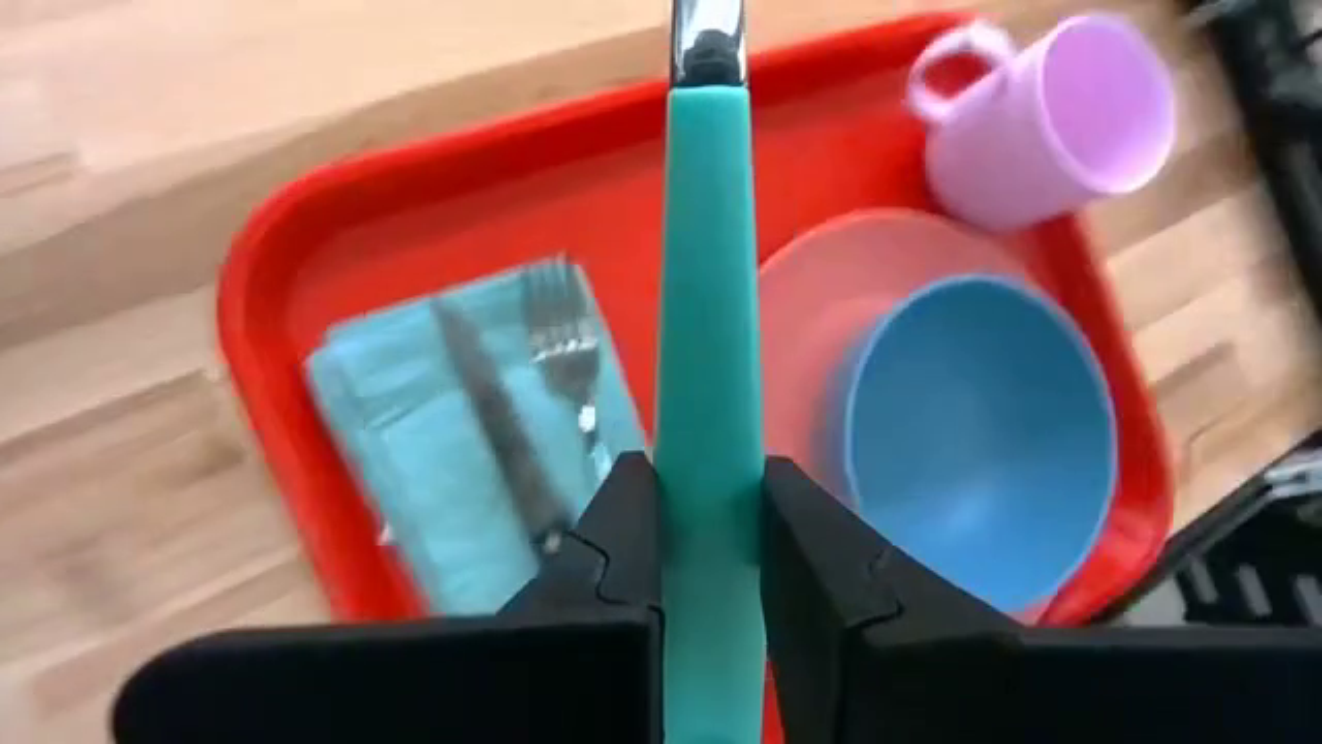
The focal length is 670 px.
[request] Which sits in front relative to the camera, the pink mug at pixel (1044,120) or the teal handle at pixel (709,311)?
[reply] the teal handle
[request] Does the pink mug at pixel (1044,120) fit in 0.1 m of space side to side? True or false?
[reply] true
